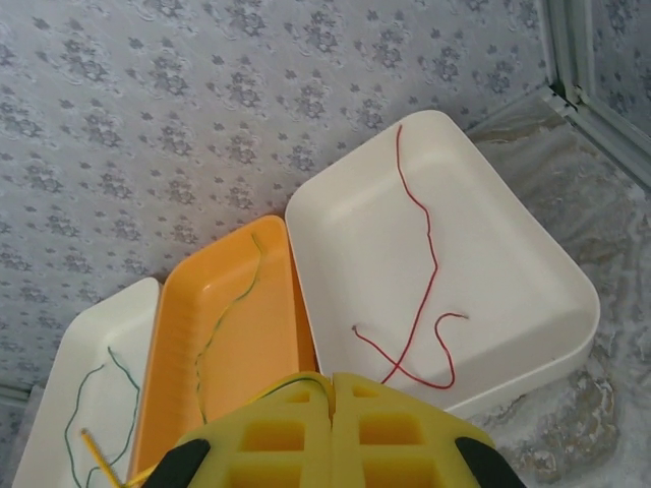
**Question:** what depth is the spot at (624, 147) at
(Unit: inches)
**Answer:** 18.2

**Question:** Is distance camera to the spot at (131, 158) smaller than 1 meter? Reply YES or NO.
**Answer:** YES.

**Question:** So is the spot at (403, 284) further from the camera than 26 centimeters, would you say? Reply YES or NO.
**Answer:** YES.

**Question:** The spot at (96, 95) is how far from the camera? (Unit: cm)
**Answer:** 46.0

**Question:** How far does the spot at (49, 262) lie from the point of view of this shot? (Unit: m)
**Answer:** 0.632

